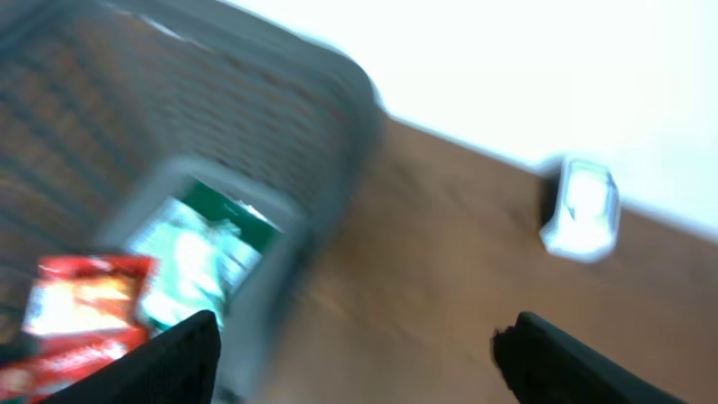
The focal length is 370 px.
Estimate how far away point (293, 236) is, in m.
0.489
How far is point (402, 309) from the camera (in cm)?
50.2
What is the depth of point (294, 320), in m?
0.472
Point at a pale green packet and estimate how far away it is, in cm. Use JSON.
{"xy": [208, 237], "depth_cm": 43.8}
